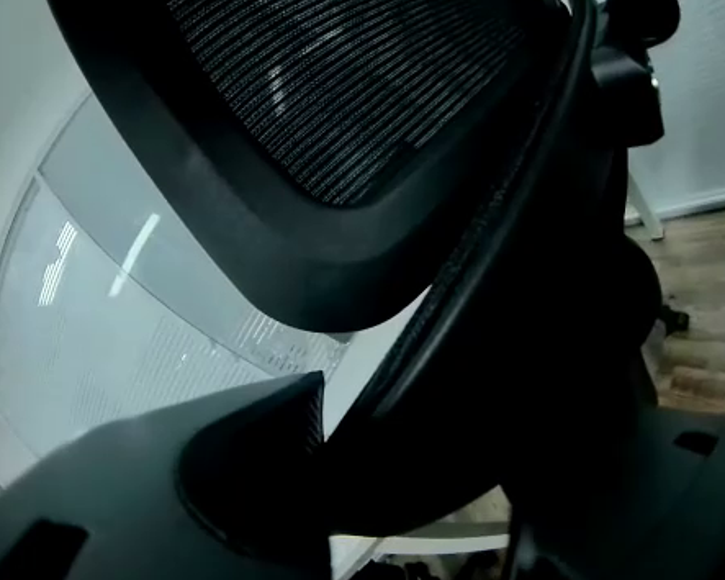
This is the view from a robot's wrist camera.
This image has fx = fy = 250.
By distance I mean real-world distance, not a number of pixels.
Q1. How far does the point at (269, 341) sit from the point at (197, 362)? Roughly is fine. Don't use digits.
A1. Twenty-nine centimetres.

Q2. Where along the depth axis is the point at (184, 313), counting from the camera? Roughly is fine. Don't use digits.
A2. Eighty-three centimetres.

Q3. the point at (354, 357) further than 220 centimetres from cam
Yes or no?
A3. No.

Q4. In this picture, how far from the camera is the point at (216, 295)? Roughly is fine. Don't use digits.
A4. Eighty-four centimetres.

Q5. depth of the point at (200, 325)
Roughly is fine. Don't use digits.
A5. Eighty-four centimetres.

Q6. From this vantage point, how far off is the point at (269, 341)? Roughly is fine. Don't use digits.
A6. Eighty-nine centimetres.

